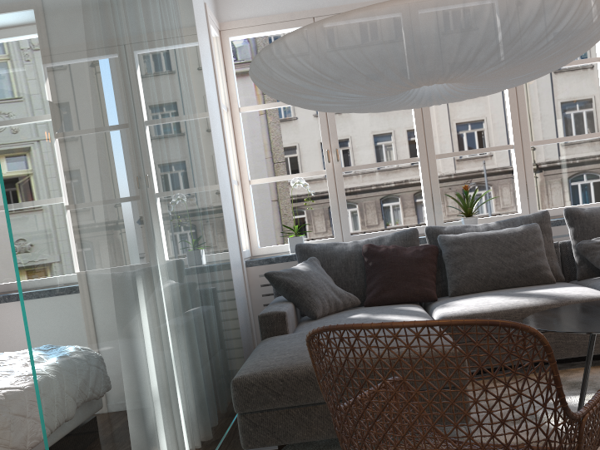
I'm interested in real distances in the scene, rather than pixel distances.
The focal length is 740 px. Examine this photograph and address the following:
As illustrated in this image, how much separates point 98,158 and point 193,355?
1.17 meters

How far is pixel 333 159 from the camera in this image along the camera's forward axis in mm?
5439

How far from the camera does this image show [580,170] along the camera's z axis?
170ft

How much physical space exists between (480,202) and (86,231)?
188 ft

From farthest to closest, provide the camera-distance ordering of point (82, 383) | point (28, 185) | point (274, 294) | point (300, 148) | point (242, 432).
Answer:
point (300, 148)
point (274, 294)
point (242, 432)
point (82, 383)
point (28, 185)

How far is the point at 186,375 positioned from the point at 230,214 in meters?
1.92

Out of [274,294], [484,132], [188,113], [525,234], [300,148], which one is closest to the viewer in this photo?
[188,113]

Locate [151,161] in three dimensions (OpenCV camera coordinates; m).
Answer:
(-0.59, -0.25, 3.00)

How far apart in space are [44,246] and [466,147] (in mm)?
57961

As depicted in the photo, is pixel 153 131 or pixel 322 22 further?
pixel 153 131

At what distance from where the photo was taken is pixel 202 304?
140 inches

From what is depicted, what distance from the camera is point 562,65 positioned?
119 inches

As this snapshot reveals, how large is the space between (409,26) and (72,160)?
1129 mm

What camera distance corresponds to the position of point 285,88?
2.93m

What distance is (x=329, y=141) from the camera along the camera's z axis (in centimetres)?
545

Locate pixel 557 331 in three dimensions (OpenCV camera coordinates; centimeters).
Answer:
(94, 39, 264)

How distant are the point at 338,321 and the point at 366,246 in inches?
33.2

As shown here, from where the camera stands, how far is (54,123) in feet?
6.69

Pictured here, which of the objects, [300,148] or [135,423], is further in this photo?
[300,148]

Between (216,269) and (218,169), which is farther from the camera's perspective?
(218,169)

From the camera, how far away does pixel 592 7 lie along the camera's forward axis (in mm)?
2571

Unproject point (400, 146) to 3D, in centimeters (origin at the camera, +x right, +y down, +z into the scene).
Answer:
(815, -629, 6000)

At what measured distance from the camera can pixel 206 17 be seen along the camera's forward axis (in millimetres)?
5004
